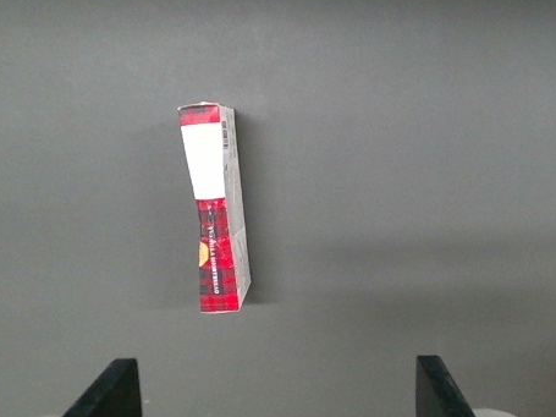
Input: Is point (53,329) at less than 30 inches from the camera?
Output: Yes.
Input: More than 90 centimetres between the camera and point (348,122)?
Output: No.
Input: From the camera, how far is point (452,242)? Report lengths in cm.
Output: 53.3 centimetres.
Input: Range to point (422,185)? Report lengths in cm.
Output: 52.2 centimetres.
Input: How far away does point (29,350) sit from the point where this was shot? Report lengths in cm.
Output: 59.2 centimetres.
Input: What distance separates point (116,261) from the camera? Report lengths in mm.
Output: 562 millimetres.
